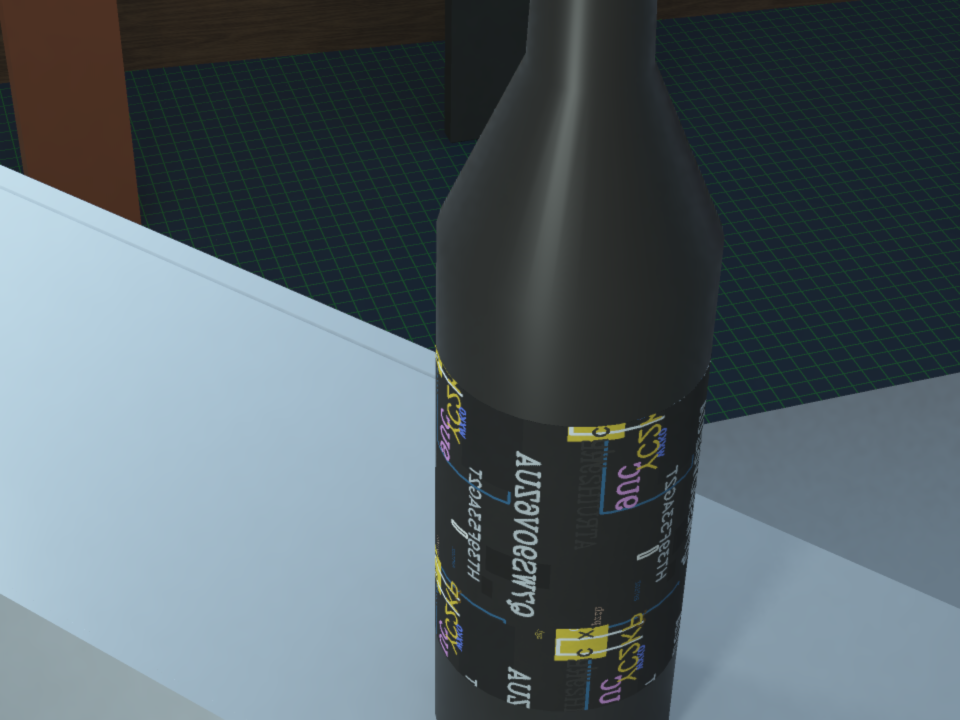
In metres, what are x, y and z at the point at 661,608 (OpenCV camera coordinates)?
(0.053, 0.072, 0.559)

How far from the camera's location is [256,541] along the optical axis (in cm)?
68.0

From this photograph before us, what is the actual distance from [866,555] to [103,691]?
87.5cm

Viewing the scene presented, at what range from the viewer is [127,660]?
635mm

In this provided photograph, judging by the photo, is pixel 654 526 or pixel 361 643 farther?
pixel 361 643

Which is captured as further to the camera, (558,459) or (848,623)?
(848,623)

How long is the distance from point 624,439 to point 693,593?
0.17 metres

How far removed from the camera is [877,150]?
3.53m

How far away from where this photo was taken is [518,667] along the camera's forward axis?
560 mm

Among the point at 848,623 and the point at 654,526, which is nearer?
the point at 654,526

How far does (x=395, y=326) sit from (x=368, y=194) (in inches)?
15.23

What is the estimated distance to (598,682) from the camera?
1.844ft

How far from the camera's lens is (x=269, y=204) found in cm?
335.8

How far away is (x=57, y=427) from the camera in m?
0.73

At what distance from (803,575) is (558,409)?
20.7cm

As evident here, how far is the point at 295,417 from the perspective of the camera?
2.407 feet

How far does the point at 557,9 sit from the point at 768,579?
0.28 m

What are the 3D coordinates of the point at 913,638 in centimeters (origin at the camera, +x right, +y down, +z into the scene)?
(14.6, 9.4, 64.8)

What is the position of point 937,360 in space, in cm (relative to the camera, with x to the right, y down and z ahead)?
(72.4, 0.1, 304.3)

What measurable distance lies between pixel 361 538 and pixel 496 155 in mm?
237

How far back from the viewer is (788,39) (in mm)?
3853
